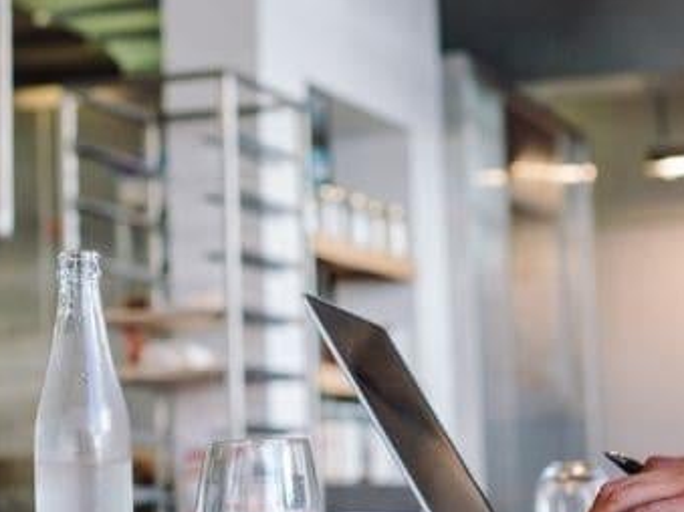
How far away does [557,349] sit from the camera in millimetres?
9863

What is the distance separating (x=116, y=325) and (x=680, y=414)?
6205mm

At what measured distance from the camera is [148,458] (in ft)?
23.0

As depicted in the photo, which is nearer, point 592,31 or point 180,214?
point 180,214

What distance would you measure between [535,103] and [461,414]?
1656 mm

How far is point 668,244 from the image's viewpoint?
1247cm

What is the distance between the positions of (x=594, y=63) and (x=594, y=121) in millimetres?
2960

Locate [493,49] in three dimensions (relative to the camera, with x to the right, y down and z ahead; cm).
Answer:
(61, -84, 996)

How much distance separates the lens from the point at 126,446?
6.17ft

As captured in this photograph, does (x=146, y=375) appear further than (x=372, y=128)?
No

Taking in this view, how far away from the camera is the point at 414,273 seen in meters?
8.13

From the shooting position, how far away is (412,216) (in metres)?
8.17

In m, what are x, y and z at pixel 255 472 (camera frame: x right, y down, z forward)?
(-0.06, 0.15, 1.77)

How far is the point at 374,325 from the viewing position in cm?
208

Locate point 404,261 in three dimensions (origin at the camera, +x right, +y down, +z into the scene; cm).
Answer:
(20, 2, 798)

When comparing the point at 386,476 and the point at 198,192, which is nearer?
the point at 198,192

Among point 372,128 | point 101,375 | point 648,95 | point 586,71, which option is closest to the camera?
point 101,375

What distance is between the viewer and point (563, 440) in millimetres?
9842

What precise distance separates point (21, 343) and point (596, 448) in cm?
368

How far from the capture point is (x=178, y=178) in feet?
21.7

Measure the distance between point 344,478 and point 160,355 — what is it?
127cm

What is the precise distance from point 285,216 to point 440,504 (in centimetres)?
482

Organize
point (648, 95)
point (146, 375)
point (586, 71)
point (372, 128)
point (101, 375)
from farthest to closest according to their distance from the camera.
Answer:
1. point (648, 95)
2. point (586, 71)
3. point (372, 128)
4. point (146, 375)
5. point (101, 375)
